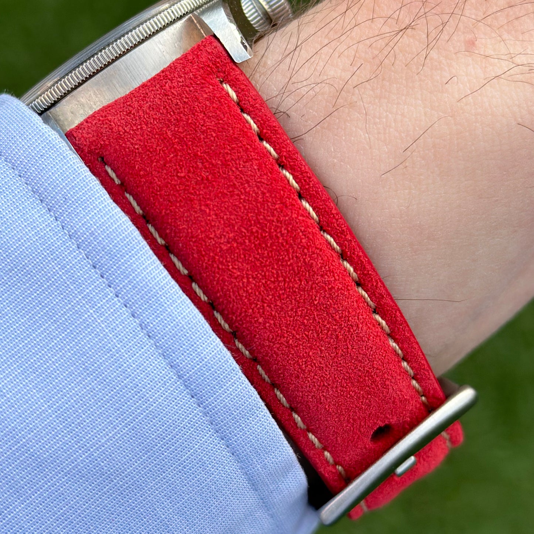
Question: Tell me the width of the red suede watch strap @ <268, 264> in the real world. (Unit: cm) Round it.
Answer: 2 centimetres

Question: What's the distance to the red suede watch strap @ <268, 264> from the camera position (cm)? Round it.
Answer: 9 centimetres

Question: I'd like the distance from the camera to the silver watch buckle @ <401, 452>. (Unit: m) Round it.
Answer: 0.10 metres

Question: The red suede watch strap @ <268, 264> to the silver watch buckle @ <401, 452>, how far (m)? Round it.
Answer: 0.03 metres

